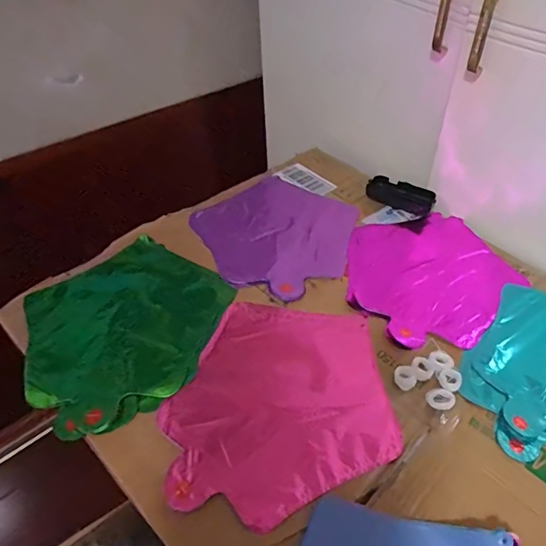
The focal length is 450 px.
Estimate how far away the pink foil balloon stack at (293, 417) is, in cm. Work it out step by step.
Edges: (156, 420), (398, 422)
True span ≈ 25.8 cm
Apparent span = √((398 - 156)² + (422 - 420)²) = 242 px
Depth = focal length × true span / apparent span = 450 × 25.8 / 242 = 48.0 cm
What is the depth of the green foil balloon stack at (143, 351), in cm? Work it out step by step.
Edges: (25, 399), (236, 289)
True span ≈ 28.4 cm
Apparent span = √((236 - 25)² + (399 - 289)²) = 238 px
Depth = focal length × true span / apparent span = 450 × 28.4 / 238 = 53.7 cm
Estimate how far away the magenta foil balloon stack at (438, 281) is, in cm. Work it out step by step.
Edges: (347, 283), (529, 283)
True span ≈ 25.5 cm
Apparent span = 529 - 347 = 182 px
Depth = focal length × true span / apparent span = 450 × 25.5 / 182 = 63.0 cm
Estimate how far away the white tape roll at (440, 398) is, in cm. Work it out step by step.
Edges: (425, 399), (455, 399)
True span ≈ 3.3 cm
Apparent span = 455 - 425 = 30 px
Depth = focal length × true span / apparent span = 450 × 3.3 / 30 = 49.5 cm
